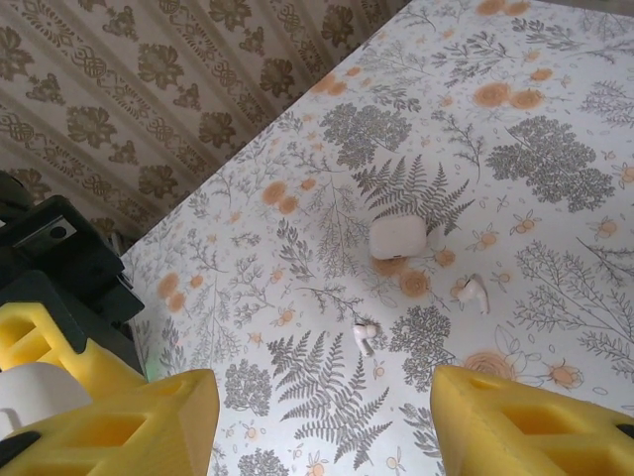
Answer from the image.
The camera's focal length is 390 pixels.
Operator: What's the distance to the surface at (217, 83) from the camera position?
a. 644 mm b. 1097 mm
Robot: a.
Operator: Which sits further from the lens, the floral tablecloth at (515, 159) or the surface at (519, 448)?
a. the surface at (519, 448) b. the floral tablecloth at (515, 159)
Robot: b.
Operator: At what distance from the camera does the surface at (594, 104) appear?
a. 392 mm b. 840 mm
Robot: a.
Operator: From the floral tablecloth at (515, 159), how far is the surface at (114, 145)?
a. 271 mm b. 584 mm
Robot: b.
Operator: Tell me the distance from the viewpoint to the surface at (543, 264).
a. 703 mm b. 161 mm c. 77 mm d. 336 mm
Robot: d.
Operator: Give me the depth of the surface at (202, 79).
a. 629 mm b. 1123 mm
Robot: a.
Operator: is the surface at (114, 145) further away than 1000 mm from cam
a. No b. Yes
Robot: a.
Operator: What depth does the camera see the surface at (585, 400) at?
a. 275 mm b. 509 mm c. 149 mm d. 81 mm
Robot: a.
